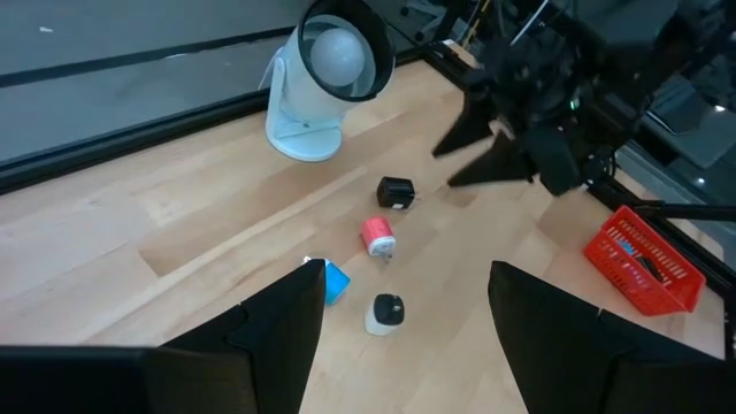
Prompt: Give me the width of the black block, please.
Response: 1.9 inches

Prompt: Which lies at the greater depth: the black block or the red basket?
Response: The red basket

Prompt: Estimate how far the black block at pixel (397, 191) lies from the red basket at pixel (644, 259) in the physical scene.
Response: 17.0 inches

